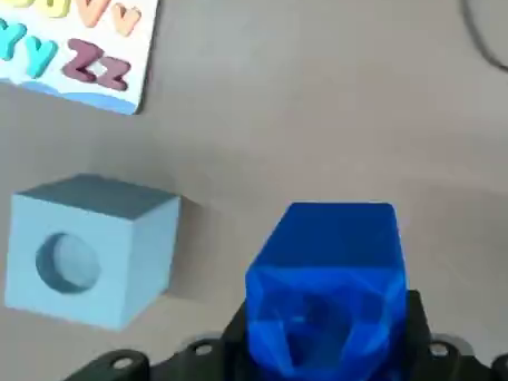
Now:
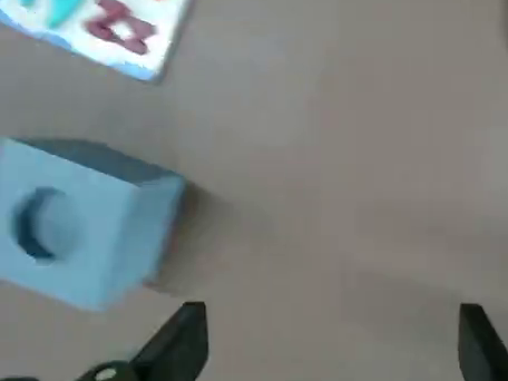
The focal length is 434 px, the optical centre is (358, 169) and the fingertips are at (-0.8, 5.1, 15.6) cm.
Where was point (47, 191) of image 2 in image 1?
[59, 234]
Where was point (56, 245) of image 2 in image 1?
[78, 277]
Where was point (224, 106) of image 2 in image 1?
[204, 126]
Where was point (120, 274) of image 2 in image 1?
[137, 294]
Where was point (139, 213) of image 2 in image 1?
[144, 240]
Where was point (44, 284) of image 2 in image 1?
[74, 313]
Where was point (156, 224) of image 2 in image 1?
[165, 241]
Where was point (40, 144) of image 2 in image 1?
[44, 193]
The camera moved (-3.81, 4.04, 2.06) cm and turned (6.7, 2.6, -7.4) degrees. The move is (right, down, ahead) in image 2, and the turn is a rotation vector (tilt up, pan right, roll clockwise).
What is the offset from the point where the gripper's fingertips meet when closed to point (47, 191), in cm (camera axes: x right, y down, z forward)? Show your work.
Same point in image 1: (59, 234)
Lens distortion: small
Corrected for the turn = (59, 234) rotated by (-6.7, -2.6, 7.4) degrees = (13, 247)
Disparity in y = 247 - 191 = 56 px
Pixels from centre = 247 - 169 = 78 px
Depth = (focal length * move down - pixels from centre * move ahead) / disparity = (434 * 4.04 - 78 * 2.06) / 56 = (1753.36 - 160.68) / 56 = 1592.68 / 56 = 28.4 cm
Right of the camera ~ -20.6 cm
Down from the camera ~ 1.4 cm
Offset = (right, down, depth) - fingertips = (-20.6, 1.4, 28.4) - (-0.8, 5.1, 15.6) = (-19.8, -3.7, 12.8) cm
Is that point where the fingertips would close? no
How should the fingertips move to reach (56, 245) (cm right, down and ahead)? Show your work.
Same point in image 1: (78, 277)
Lens distortion: small
Corrected for the turn = (78, 277) rotated by (-6.7, -2.6, 7.4) degrees = (24, 296)
Disparity in y = 296 - 245 = 51 px
Pixels from centre = 296 - 169 = 127 px
Depth = (focal length * move down - pixels from centre * move ahead) / disparity = (434 * 4.04 - 127 * 2.06) / 51 = (1753.36 - 261.62) / 51 = 1491.74 / 51 = 29.2 cm
Right of the camera ~ -20.6 cm
Down from the camera ~ 5.2 cm
Offset = (right, down, depth) - fingertips = (-20.6, 5.2, 29.2) - (-0.8, 5.1, 15.6) = (-19.8, 0.1, 13.6) cm
Is that point where the fingertips would close? no
